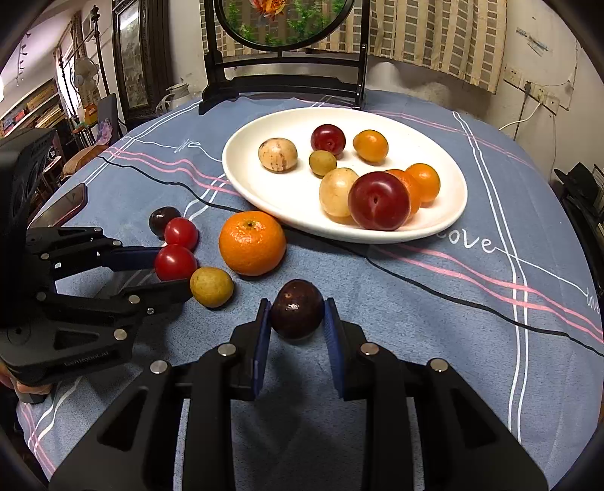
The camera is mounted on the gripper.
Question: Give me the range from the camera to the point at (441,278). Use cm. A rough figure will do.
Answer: 15 centimeters

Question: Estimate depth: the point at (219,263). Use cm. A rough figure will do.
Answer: 17 centimeters

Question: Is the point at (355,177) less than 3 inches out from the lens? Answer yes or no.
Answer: no

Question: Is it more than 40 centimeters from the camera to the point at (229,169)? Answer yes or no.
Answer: no

